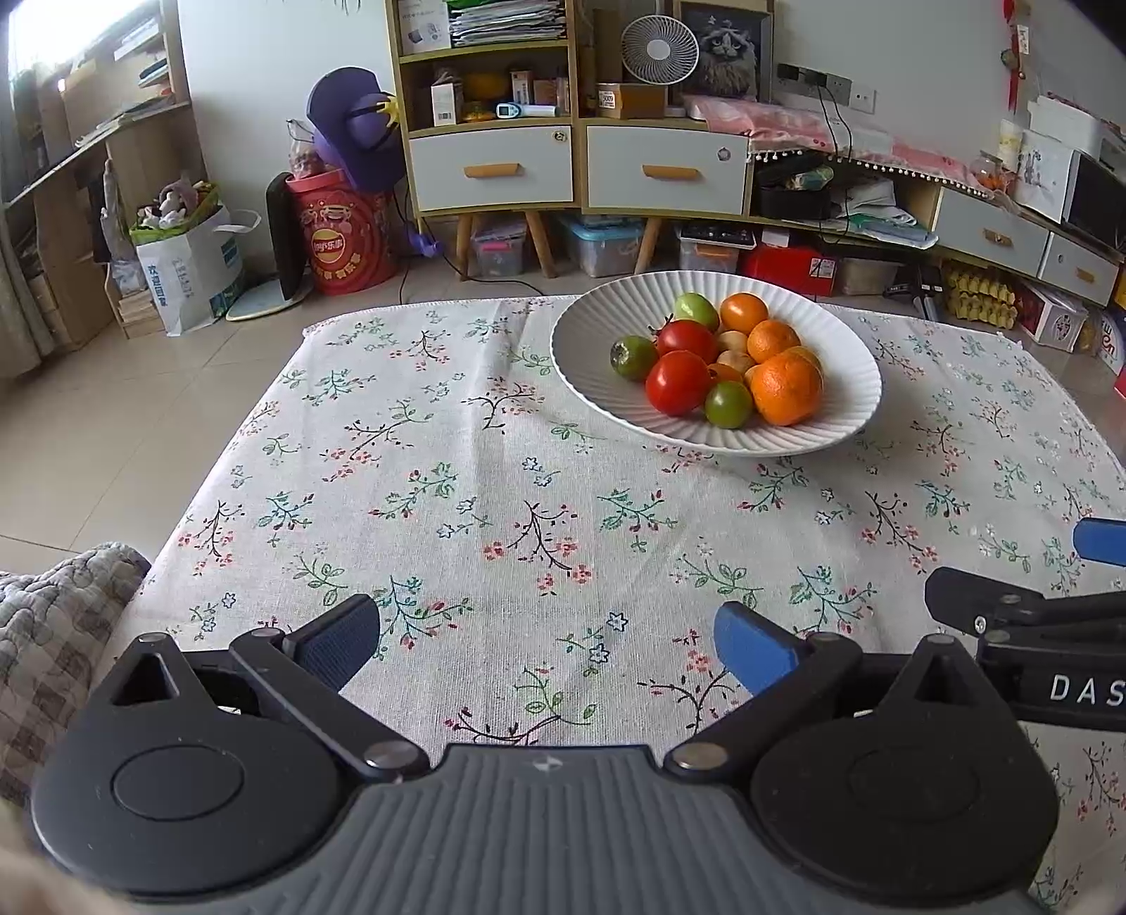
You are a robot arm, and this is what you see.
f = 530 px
Does the red tomato at 678,382 measure less than 1 centimetre from side to side? (Y/N)
Answer:
N
Taking depth into account, what's the distance between the ribbed white ceramic plate at 623,306 and the green fruit at 631,354? No need to be exact.
Answer:
approx 8 centimetres
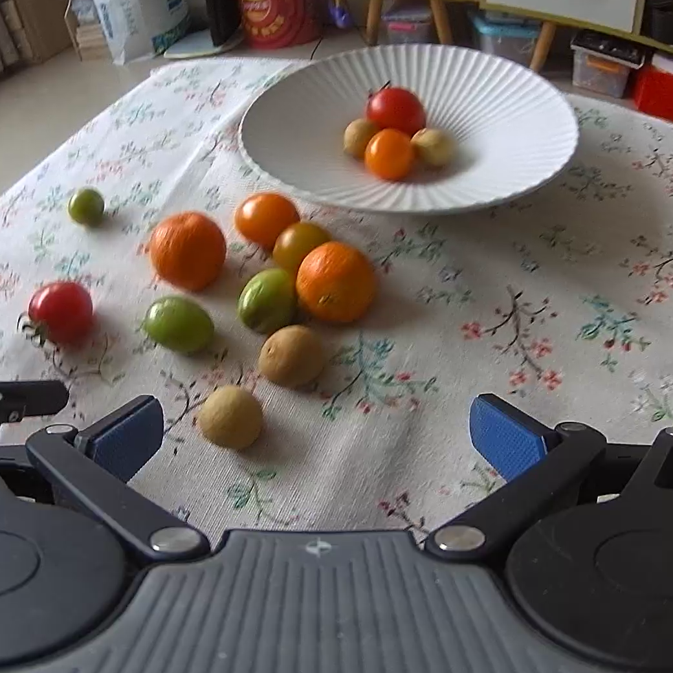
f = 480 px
Does the small orange fruit at 336,283 measure less than 9 centimetres from side to side? (Y/N)
Answer:
Y
Taking depth into account, what's the distance between the red tomato at 393,108 and the white ribbed plate at 512,126? No need to be exact.
Answer:
approx 8 centimetres
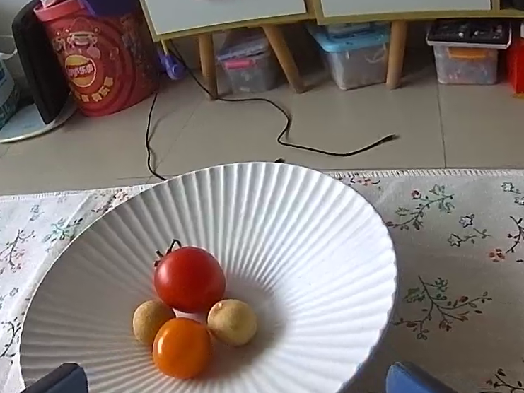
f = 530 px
Taking depth into account, what's the distance between the red tomato at 188,275 and the small orange fruit at 184,345? No need to be exact.
Answer:
approx 5 centimetres
